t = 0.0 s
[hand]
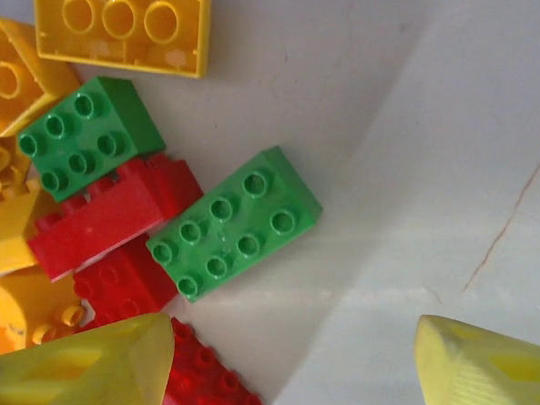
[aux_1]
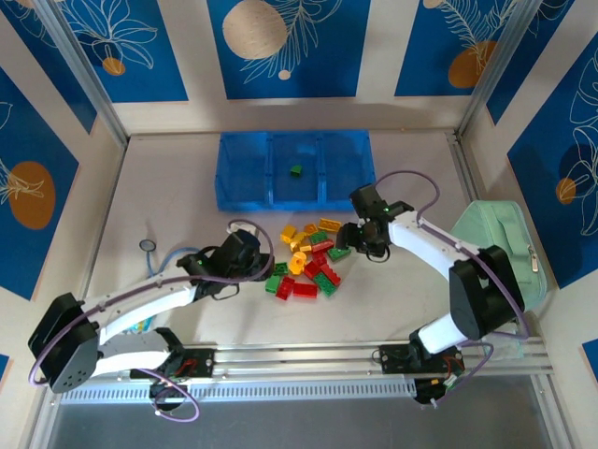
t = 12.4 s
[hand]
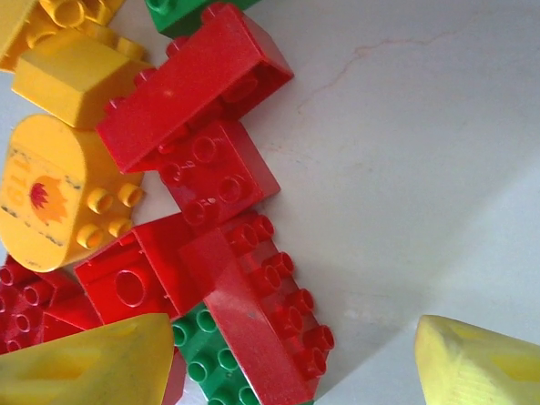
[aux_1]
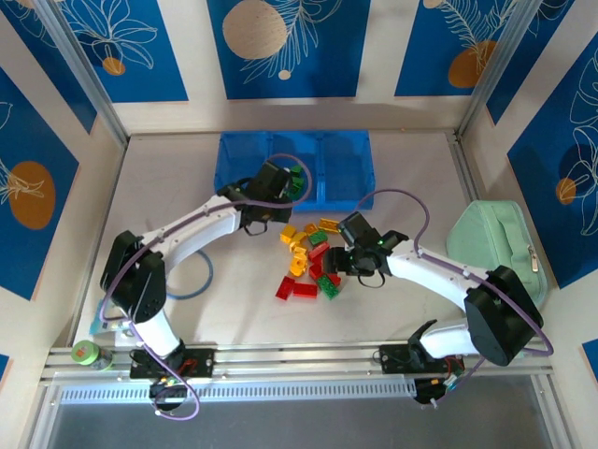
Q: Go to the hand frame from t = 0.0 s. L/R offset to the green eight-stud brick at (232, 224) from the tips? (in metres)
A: left by 0.023
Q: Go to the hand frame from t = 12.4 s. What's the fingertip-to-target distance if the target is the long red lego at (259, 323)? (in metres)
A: 0.024
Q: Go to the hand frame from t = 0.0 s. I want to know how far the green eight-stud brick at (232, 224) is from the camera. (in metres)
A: 0.130
